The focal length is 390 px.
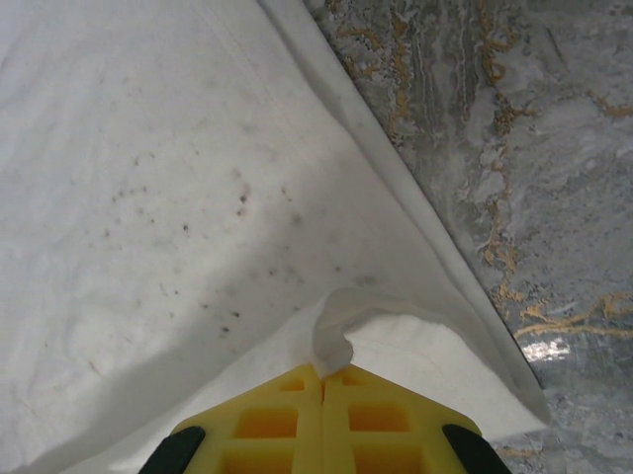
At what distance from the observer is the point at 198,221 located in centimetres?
17.2

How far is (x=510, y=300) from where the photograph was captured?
0.137 m

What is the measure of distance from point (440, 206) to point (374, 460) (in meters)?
0.095

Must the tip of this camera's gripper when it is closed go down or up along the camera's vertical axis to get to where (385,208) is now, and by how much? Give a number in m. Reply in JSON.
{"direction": "up", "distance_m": 0.046}

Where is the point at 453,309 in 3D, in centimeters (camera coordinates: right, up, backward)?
(5.1, -2.7, -14.4)

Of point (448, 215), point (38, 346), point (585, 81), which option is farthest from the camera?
point (38, 346)

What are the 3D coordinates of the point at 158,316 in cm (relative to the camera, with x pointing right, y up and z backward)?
(-8.2, -4.1, -19.8)

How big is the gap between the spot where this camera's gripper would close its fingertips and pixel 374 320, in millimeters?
61

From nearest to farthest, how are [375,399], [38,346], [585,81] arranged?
[375,399] → [585,81] → [38,346]

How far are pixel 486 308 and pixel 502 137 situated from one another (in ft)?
0.200

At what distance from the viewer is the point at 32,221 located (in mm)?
209

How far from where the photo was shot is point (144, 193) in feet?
0.579

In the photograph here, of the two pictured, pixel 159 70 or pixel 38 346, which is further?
pixel 38 346

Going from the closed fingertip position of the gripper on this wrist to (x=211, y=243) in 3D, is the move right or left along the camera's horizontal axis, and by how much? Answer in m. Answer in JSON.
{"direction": "left", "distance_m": 0.049}

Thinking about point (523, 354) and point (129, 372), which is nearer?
point (523, 354)

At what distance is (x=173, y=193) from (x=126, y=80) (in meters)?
0.050

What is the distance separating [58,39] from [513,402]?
0.780ft

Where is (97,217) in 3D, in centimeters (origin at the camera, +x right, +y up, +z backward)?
(-11.0, 1.0, -19.1)

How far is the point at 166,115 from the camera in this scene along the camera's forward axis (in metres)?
0.160

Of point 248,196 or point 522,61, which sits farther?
point 248,196

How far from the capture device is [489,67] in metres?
0.118

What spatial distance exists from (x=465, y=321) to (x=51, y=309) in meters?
0.229

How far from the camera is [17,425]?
283mm

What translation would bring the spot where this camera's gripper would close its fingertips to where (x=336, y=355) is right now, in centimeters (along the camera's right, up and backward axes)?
(0.3, 0.9, 0.6)

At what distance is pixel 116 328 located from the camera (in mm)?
213

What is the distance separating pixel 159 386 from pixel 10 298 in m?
0.114

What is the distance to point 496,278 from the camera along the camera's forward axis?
0.448 feet
